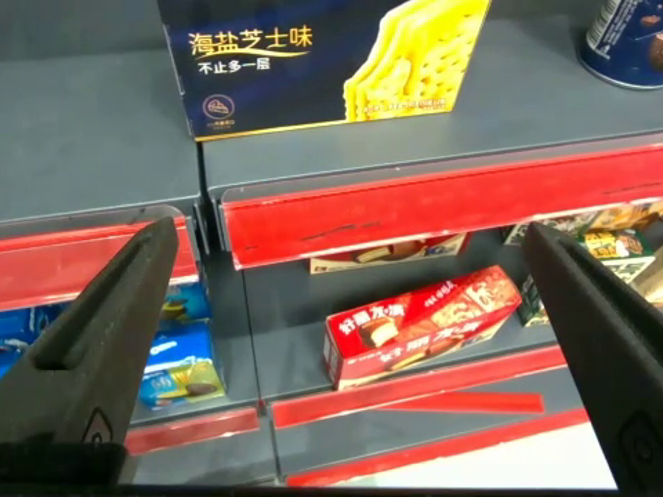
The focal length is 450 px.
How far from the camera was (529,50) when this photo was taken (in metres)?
0.29

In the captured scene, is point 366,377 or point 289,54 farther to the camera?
point 366,377

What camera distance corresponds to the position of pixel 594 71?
281 millimetres

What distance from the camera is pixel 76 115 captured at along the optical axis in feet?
0.78

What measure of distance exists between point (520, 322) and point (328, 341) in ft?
0.88

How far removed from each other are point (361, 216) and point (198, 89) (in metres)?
0.10

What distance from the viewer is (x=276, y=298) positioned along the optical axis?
602mm

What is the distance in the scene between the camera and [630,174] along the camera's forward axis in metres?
0.26

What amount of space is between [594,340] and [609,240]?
50.1 cm

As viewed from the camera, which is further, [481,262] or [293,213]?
[481,262]

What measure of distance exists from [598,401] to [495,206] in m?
0.18

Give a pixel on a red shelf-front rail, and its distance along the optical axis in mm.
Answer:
(462, 193), 242 mm

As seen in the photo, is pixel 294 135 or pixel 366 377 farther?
pixel 366 377

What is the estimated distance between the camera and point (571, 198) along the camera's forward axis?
26.2 cm

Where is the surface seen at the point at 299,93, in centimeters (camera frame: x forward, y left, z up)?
(22.1, 1.6, 7.7)

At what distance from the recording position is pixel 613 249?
50.9 centimetres

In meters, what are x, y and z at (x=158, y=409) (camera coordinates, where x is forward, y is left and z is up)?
(0.506, 0.198, -0.183)

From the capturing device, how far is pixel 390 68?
0.724 feet
